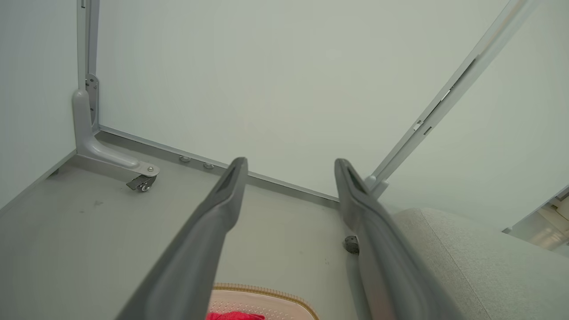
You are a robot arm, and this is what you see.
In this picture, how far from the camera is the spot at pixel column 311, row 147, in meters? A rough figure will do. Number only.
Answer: 0.73
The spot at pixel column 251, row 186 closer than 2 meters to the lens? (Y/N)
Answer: Y
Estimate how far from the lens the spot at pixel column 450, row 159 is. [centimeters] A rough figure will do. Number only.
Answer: 79
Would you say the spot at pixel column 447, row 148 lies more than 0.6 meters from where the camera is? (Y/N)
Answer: Y
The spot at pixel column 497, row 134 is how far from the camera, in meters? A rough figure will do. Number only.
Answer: 0.74
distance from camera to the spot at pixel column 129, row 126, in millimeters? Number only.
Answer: 636
